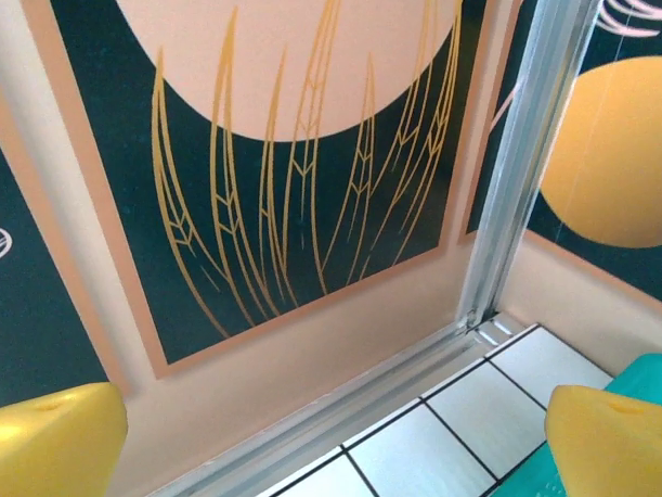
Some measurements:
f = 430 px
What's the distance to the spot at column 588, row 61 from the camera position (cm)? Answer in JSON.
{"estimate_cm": 39.4}
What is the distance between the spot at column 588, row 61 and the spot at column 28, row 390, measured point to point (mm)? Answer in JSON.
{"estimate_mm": 529}
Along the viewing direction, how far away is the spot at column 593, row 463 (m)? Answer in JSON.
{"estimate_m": 0.080}
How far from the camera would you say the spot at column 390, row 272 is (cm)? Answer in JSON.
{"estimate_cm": 45.9}
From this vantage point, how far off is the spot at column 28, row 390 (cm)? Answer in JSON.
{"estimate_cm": 28.5}
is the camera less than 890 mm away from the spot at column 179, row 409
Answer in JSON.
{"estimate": true}
